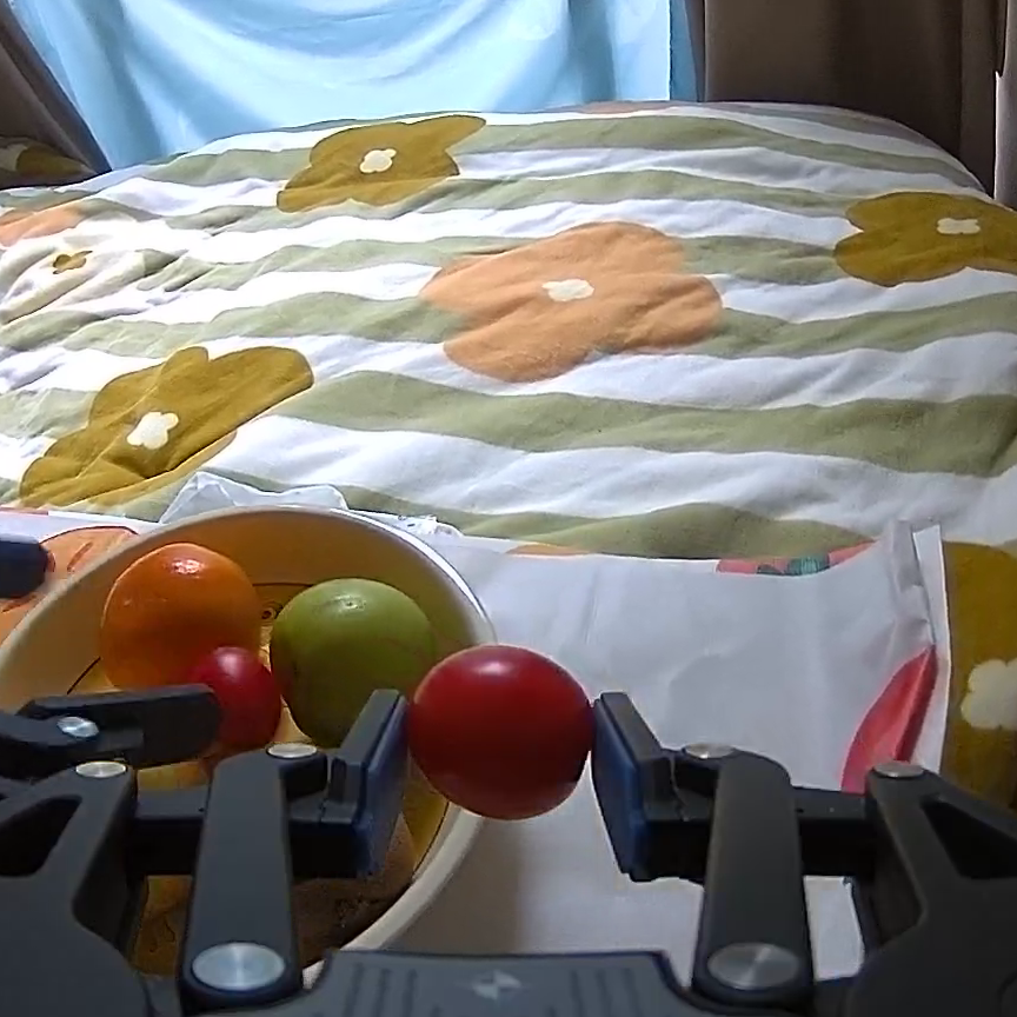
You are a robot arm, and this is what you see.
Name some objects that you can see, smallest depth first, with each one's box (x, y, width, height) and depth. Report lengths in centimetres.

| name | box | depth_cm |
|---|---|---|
| green apple | [270, 579, 168, 168] | 26.0 |
| orange fruit | [99, 543, 162, 147] | 27.6 |

